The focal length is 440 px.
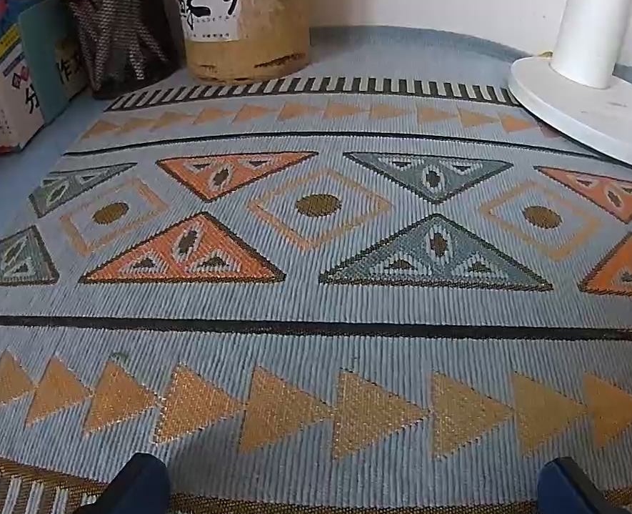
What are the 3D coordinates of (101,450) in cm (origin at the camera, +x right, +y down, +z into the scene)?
(-6.7, 5.5, 11.2)

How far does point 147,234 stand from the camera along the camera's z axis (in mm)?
181

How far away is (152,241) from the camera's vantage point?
177mm

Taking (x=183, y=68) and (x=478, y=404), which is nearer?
(x=478, y=404)

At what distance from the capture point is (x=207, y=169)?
0.699ft

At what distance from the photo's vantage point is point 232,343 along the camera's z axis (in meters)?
0.138

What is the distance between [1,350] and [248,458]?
11.5 centimetres

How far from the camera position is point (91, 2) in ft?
0.853

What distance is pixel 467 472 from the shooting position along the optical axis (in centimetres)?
10.2

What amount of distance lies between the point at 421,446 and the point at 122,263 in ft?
0.440

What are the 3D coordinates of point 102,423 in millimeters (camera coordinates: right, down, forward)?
(-68, 49, 119)

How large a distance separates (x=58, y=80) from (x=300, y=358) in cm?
32.6

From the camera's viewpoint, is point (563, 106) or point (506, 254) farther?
point (563, 106)

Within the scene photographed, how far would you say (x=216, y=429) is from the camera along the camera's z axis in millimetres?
116

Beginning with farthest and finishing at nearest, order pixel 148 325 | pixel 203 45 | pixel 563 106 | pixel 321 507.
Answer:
1. pixel 203 45
2. pixel 563 106
3. pixel 148 325
4. pixel 321 507

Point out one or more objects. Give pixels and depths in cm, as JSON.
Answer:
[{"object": "patterned cloth", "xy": [355, 328], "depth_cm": 13.9}]

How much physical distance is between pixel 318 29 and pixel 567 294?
308 millimetres

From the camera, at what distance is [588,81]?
0.871 feet
